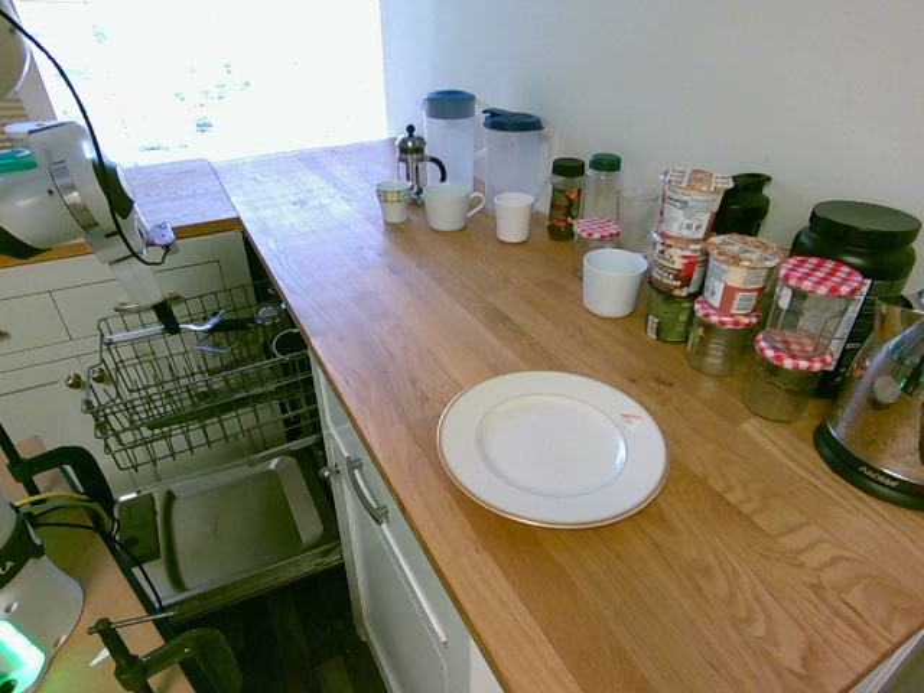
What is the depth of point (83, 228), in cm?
72.4
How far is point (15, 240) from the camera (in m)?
0.688
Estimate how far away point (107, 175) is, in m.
0.717
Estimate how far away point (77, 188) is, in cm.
69.7
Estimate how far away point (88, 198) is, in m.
0.704
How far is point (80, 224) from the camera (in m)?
0.716
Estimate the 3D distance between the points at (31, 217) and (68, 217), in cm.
3.8
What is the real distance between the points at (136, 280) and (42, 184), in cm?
17.0
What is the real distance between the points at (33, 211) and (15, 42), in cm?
22.0
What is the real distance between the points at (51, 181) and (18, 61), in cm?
18.1
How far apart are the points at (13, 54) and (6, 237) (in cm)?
24.4
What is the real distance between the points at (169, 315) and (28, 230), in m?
0.274
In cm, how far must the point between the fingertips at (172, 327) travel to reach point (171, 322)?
1.9
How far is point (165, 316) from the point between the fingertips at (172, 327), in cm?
3.4
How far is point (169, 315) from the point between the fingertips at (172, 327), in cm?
3.4
